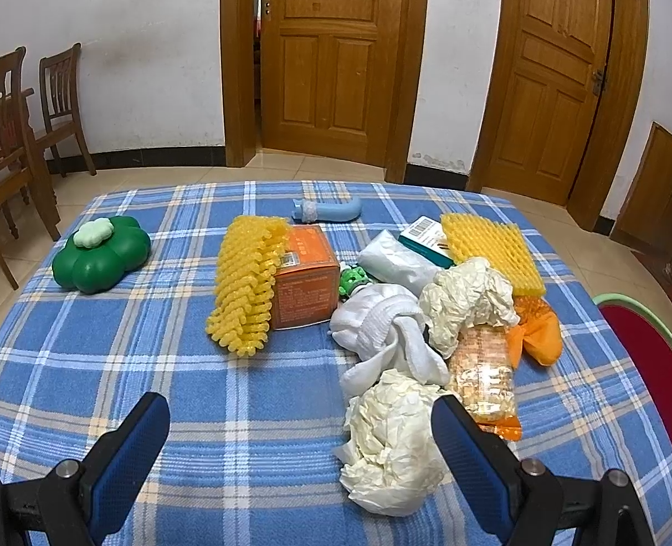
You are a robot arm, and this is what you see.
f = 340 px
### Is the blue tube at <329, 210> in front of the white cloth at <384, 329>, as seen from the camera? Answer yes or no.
No

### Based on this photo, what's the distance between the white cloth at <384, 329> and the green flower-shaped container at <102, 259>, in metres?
0.218 m

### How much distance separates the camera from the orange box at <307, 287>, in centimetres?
20.1 cm

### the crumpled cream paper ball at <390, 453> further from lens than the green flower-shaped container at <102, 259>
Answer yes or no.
No

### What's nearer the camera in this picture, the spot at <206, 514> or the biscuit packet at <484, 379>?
The spot at <206, 514>

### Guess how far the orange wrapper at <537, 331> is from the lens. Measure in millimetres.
210 mm

